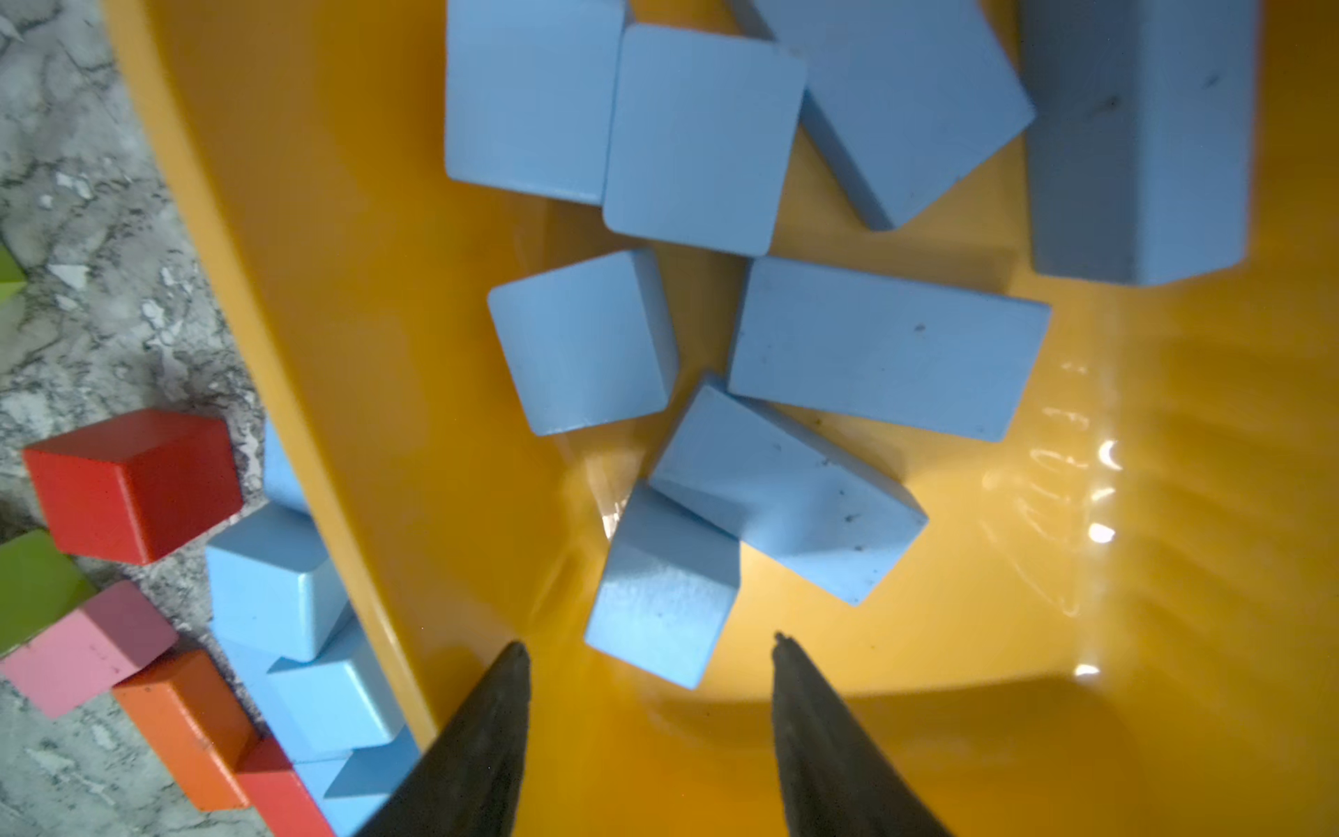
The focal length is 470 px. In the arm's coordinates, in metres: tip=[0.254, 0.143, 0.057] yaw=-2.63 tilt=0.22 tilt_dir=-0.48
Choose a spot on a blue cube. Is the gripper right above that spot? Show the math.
Blue cube: pixel (664, 586)
Going straight down, the gripper lands at: (663, 622)
Offset right in the picture ~ -0.001 m
Offset up in the picture ~ 0.009 m
Picture right, in the arm's axes = (cos(yaw), sin(yaw)) = (cos(-2.63), sin(-2.63)) = (-0.872, -0.490)
Picture up, in the arm's axes = (-sin(yaw), cos(yaw)) = (0.490, -0.872)
Move = offset right * picture right + offset up * picture up = -0.001 * (-0.872, -0.490) + 0.009 * (0.490, -0.872) = (0.005, -0.007) m
New position = tip + move = (0.254, 0.143) + (0.005, -0.007) = (0.259, 0.136) m
Distance to move = sqrt(0.005**2 + (-0.007)**2) = 0.009 m
Lined up (within 0.02 m)? 0.009 < 0.02, so yes
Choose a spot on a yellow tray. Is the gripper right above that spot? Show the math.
Yellow tray: pixel (291, 289)
Going straight down, the gripper lands at: (663, 622)
Offset right in the picture ~ -0.049 m
Offset up in the picture ~ 0.071 m
Picture right, in the arm's axes = (cos(yaw), sin(yaw)) = (cos(-2.63), sin(-2.63)) = (-0.872, -0.490)
Picture up, in the arm's axes = (-sin(yaw), cos(yaw)) = (0.490, -0.872)
Move = offset right * picture right + offset up * picture up = -0.049 * (-0.872, -0.490) + 0.071 * (0.490, -0.872) = (0.078, -0.038) m
New position = tip + move = (0.254, 0.143) + (0.078, -0.038) = (0.332, 0.105) m
Distance to move = sqrt(0.078**2 + (-0.038)**2) = 0.087 m
Lined up (within 0.02 m)? 0.087 >= 0.02, so no
